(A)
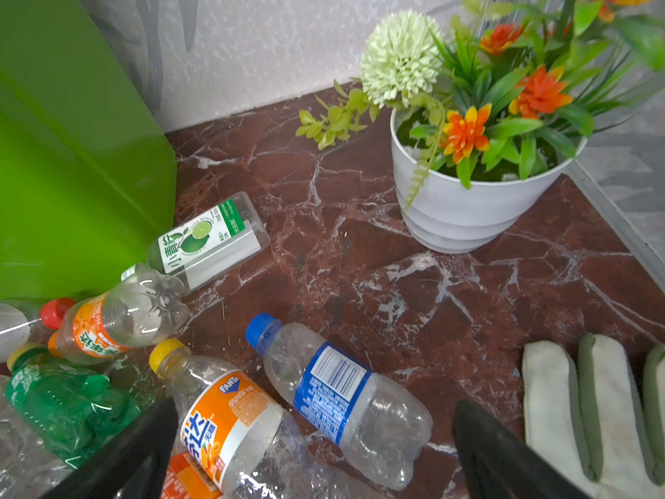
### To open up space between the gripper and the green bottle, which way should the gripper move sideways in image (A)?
Right.

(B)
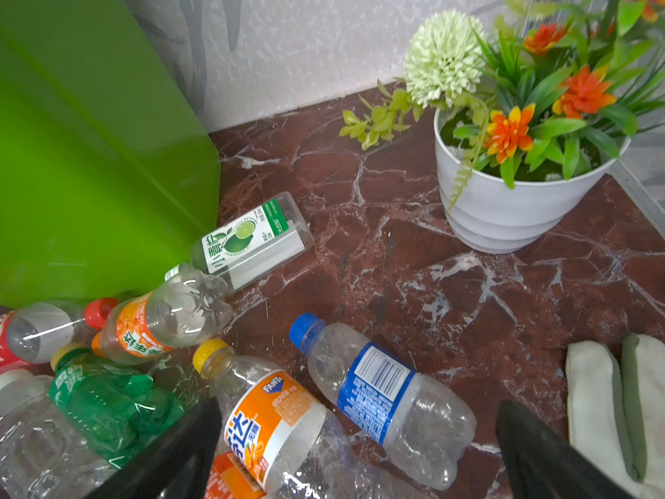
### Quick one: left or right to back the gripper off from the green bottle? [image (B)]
Right.

